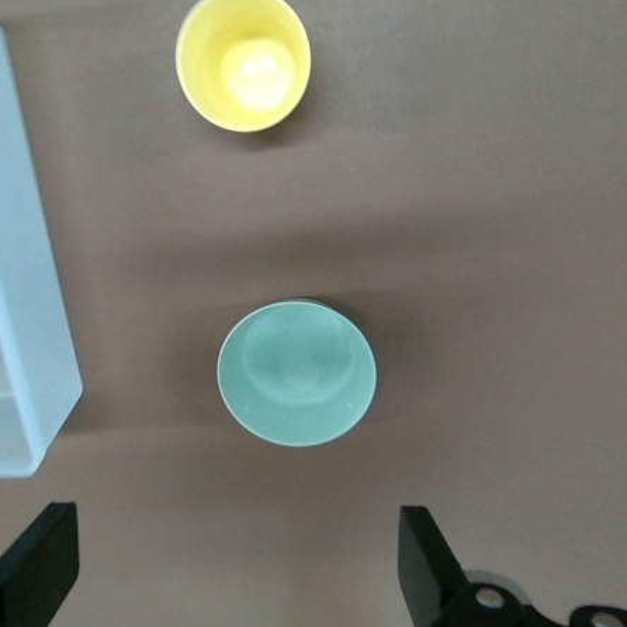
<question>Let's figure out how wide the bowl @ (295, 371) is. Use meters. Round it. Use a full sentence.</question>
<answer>From the image, the width of the bowl @ (295, 371) is estimated at 0.13 meters.</answer>
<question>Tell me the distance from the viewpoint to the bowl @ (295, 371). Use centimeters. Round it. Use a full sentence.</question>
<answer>The bowl @ (295, 371) lies at roughly 46 centimeters from the camera.</answer>
